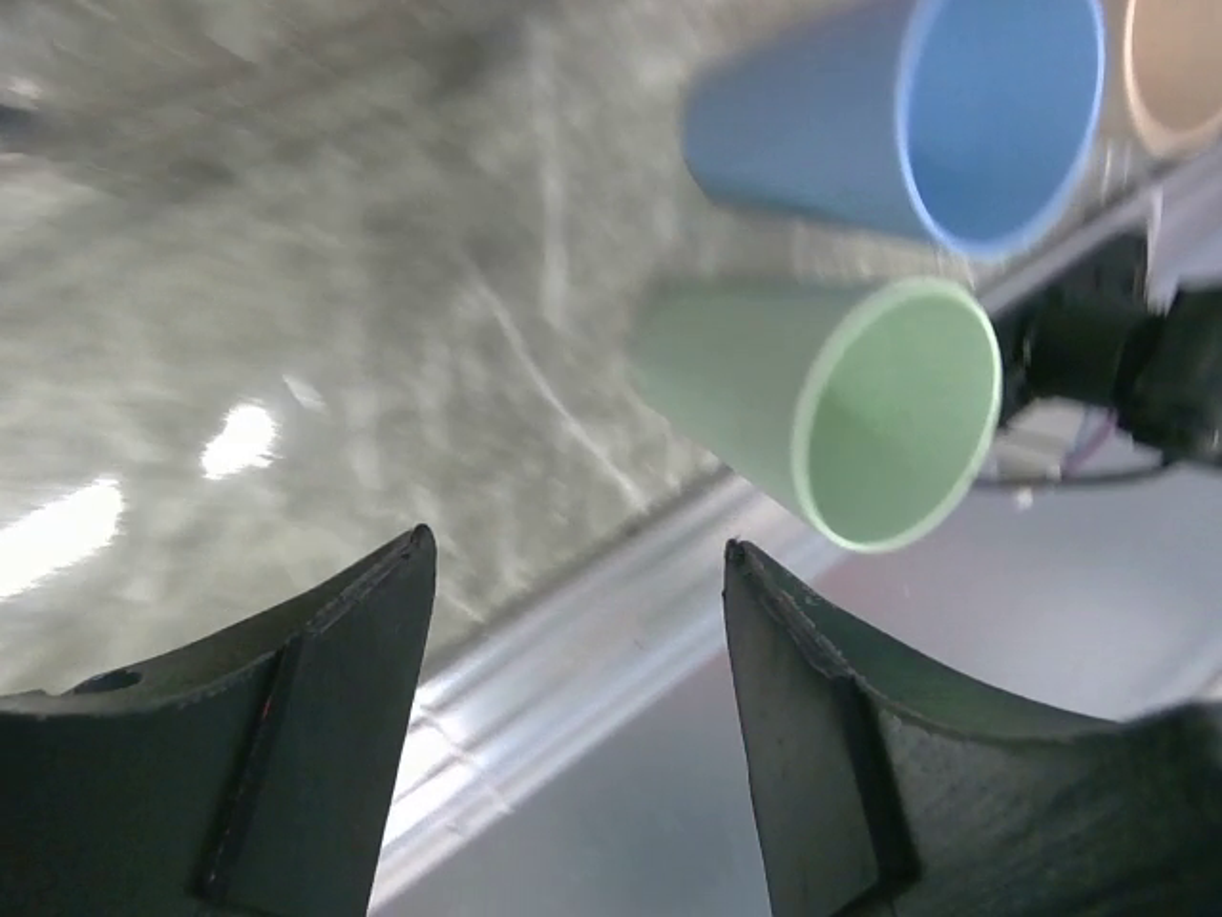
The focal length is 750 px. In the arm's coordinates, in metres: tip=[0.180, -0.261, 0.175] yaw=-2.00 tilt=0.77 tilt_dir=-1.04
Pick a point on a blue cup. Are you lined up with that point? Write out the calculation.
Blue cup: pixel (948, 142)
Going straight down, the gripper lands at: (389, 405)
Gap right in the image: about 0.183 m
Gap up in the image: about 0.098 m
Image right, in the arm's axes = (cos(yaw), sin(yaw)) = (cos(-2.00), sin(-2.00)) = (-0.416, -0.909)
Image up, in the arm's axes = (-sin(yaw), cos(yaw)) = (0.909, -0.416)
Move = gap right * image right + gap up * image up = 0.183 * (-0.416, -0.909) + 0.098 * (0.909, -0.416) = (0.013, -0.207) m
Target = tip + move = (0.180, -0.261) + (0.013, -0.207) = (0.193, -0.468) m
Distance to move = sqrt(0.013^2 + (-0.207)^2) = 0.207 m
Lined up (within 0.02 m)? 0.207 >= 0.02, so no
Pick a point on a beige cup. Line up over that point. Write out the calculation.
Beige cup: pixel (1165, 71)
Going straight down, the gripper lands at: (389, 405)
Gap right in the image: about 0.273 m
Gap up in the image: about 0.126 m
Image right, in the arm's axes = (cos(yaw), sin(yaw)) = (cos(-2.00), sin(-2.00)) = (-0.416, -0.909)
Image up, in the arm's axes = (-sin(yaw), cos(yaw)) = (0.909, -0.416)
Move = gap right * image right + gap up * image up = 0.273 * (-0.416, -0.909) + 0.126 * (0.909, -0.416) = (0.001, -0.301) m
Target = tip + move = (0.180, -0.261) + (0.001, -0.301) = (0.181, -0.562) m
Distance to move = sqrt(0.001^2 + (-0.301)^2) = 0.301 m
Lined up already (within 0.02 m)? 0.301 >= 0.02, so no
